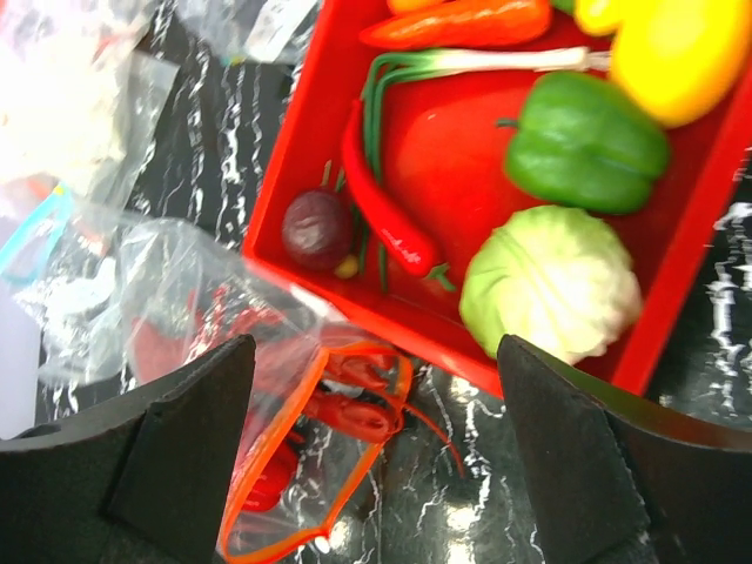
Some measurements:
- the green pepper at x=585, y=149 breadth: 0.089 m
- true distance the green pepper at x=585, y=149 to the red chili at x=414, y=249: 0.133 m
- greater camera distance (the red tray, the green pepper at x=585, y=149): the red tray
